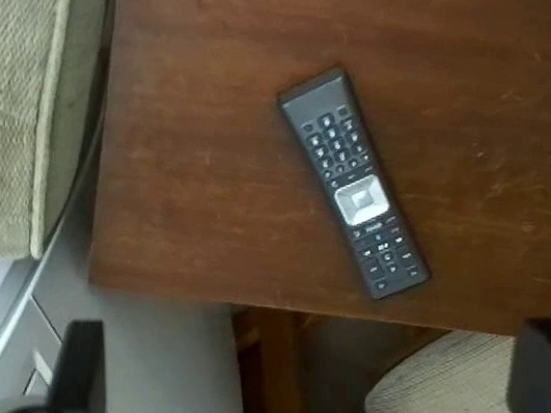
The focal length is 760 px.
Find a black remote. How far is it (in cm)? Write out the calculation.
Position in the image: (318, 106)
Edges: (328, 198), (382, 173)
Size in pixels = √((382 − 328)² + (198 − 173)²) = 60 px
Actual size ≈ 4.3 cm
Distance from the camera = focal length × actual size / size in pixels = 760 × 4.3 / 60 = 54.5 cm
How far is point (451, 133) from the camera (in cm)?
56.5
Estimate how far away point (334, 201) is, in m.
0.583
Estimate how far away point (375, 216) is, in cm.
58.7
